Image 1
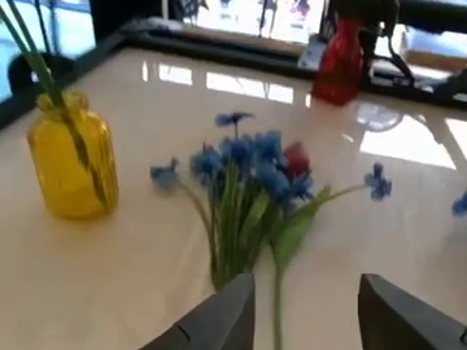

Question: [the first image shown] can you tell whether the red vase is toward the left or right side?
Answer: right

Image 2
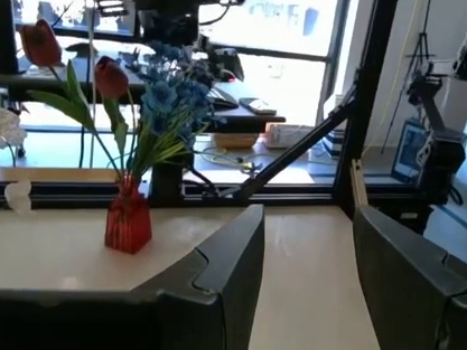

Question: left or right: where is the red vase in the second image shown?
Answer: left

